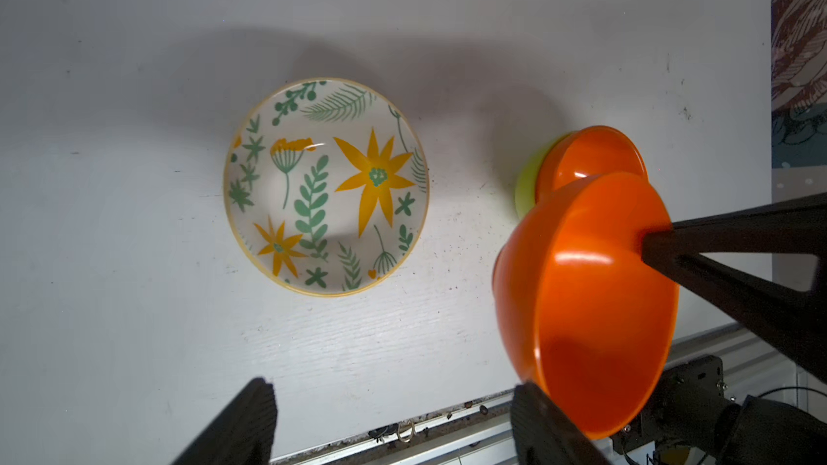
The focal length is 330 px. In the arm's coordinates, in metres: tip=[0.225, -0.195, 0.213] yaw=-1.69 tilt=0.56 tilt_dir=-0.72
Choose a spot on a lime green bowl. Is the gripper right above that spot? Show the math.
Lime green bowl: at (524, 186)
Going straight down, the gripper lands at: (337, 297)
Offset right in the image ~ 0.182 m
Offset up in the image ~ 0.066 m
Image right, in the arm's axes = (cos(yaw), sin(yaw)) = (cos(-1.69), sin(-1.69)) = (-0.119, -0.993)
Image up, in the arm's axes = (-sin(yaw), cos(yaw)) = (0.993, -0.119)
Move = offset right * image right + offset up * image up = 0.182 * (-0.119, -0.993) + 0.066 * (0.993, -0.119) = (0.044, -0.189) m
Goal = tip + move = (0.225, -0.195) + (0.044, -0.189) = (0.269, -0.384) m
Distance to move = sqrt(0.044**2 + (-0.189)**2) = 0.194 m
Lined up (within 0.02 m)? 0.194 >= 0.02, so no
